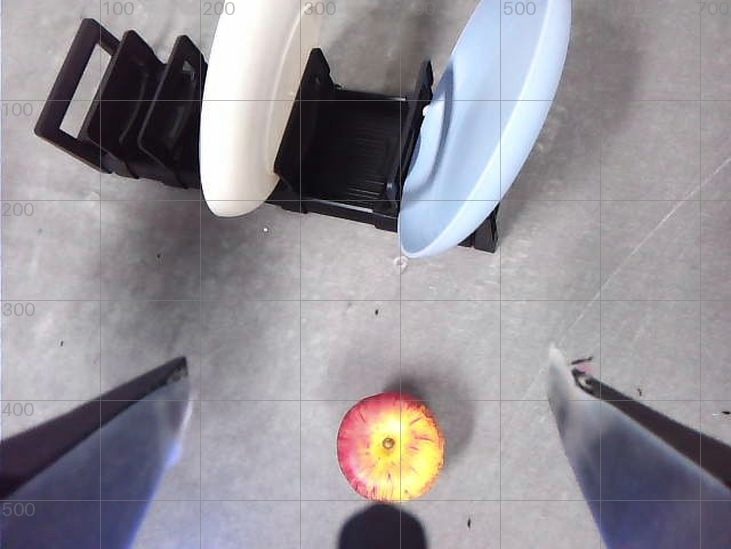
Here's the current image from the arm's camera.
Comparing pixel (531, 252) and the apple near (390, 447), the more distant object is pixel (531, 252).
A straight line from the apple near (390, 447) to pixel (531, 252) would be 18.2 centimetres long.
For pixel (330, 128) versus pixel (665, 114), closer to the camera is pixel (665, 114).
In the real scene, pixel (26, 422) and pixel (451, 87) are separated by 47.2 centimetres, point to point.
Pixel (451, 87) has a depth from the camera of 40.8 centimetres.
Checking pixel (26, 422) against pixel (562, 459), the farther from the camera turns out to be pixel (26, 422).
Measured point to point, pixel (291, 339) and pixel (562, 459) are 22.2 centimetres apart.
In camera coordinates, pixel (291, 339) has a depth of 42.6 centimetres.
